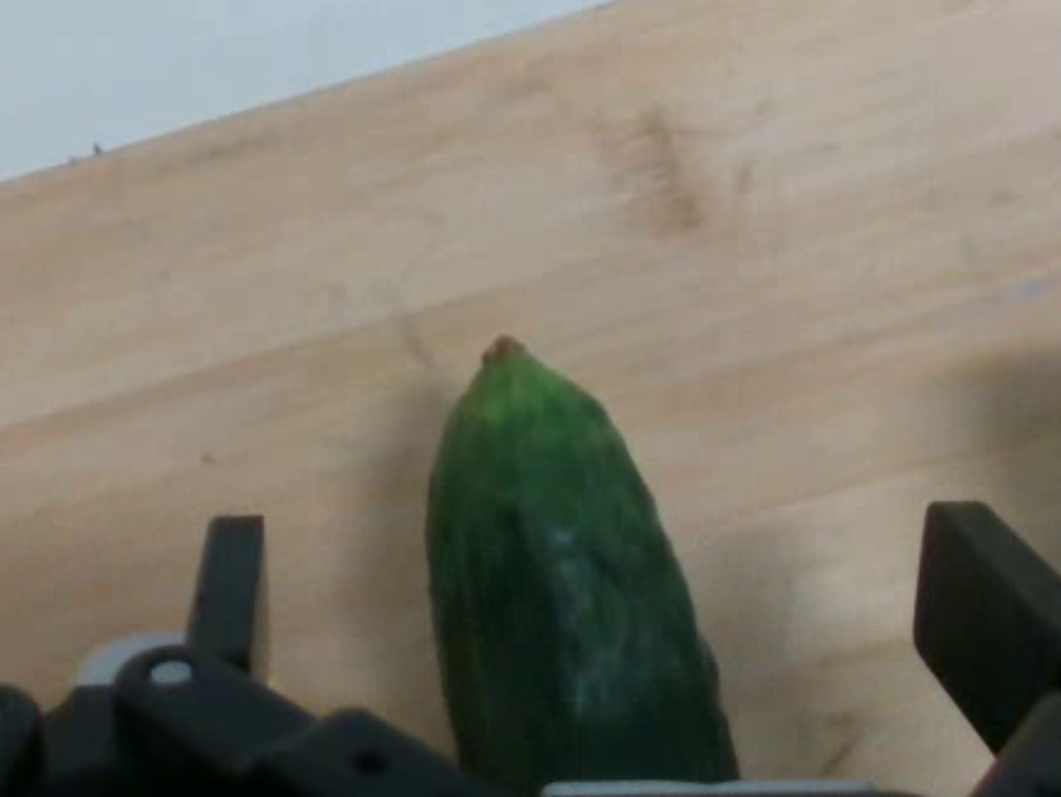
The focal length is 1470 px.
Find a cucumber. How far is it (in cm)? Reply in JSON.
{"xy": [568, 585], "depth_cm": 19.3}
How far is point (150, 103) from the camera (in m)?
0.285
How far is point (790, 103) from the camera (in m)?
0.253
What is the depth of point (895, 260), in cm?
24.5
